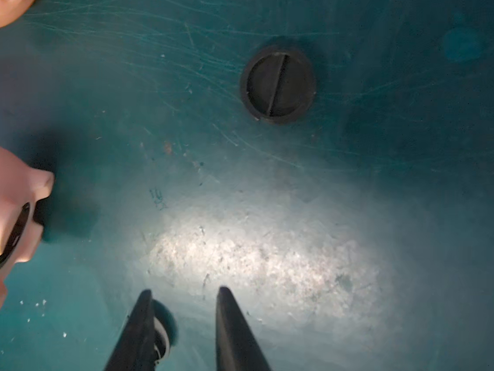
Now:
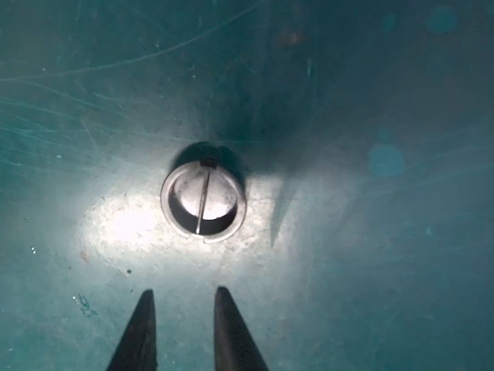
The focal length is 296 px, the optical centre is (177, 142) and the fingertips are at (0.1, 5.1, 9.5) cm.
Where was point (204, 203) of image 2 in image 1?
[277, 89]
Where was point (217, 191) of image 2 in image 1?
[290, 78]
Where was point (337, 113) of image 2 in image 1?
[409, 0]
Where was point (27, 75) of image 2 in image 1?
out of view
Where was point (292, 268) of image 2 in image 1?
[357, 161]
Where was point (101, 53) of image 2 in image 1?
out of view
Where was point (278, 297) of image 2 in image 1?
[342, 193]
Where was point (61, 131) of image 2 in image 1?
[168, 33]
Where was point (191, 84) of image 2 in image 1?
out of view
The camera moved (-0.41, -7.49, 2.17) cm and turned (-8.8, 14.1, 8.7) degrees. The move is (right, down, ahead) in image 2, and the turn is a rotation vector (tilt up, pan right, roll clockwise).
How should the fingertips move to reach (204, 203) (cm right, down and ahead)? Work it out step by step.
Same point in image 1: (277, 89)
Lens distortion: small
Without the rotation = (277, 89) rotated by (8.8, -14.1, -8.7) degrees = (191, 35)
Parallax in y = 35 - 203 = -168 px
Pixels from centre = 35 - 142 = -107 px
Depth = (focal length * move down - pixels from centre * move ahead) / parallax = (296 * (-7.49) - (-107) * 2.17) / (-168) = (-2217.04 - (-232.19)) / (-168) = -1984.85 / (-168) = 11.8 cm
Right of the camera = (x - centre x) * depth / focal length = (204 - 177) * 11.8 / 296 = 1.1 cm
Down from the camera = (y - centre y) * depth / focal length = (203 - 142) * 11.8 / 296 = 2.4 cm
From the fingertips = (right, down, depth) - fingertips = (1.1, 2.4, 11.8) - (0.1, 5.1, 9.5) = (1.0, -2.7, 2.3) cm
Would closing now pinch that exact spot? no
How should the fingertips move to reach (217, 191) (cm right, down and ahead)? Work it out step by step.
Same point in image 1: (290, 78)
Lens distortion: small
Without the rotation = (290, 78) rotated by (8.8, -14.1, -8.7) degrees = (202, 22)
Parallax in y = 22 - 191 = -169 px
Pixels from centre = 22 - 142 = -120 px
Depth = (focal length * move down - pixels from centre * move ahead) / parallax = (296 * (-7.49) - (-120) * 2.17) / (-169) = (-2217.04 - (-260.4)) / (-169) = -1956.64 / (-169) = 11.6 cm
Right of the camera = (x - centre x) * depth / focal length = (217 - 177) * 11.6 / 296 = 1.6 cm
Down from the camera = (y - centre y) * depth / focal length = (191 - 142) * 11.6 / 296 = 1.9 cm
From the fingertips = (right, down, depth) - fingertips = (1.6, 1.9, 11.6) - (0.1, 5.1, 9.5) = (1.5, -3.2, 2.1) cm
Would closing now pinch that exact spot? no
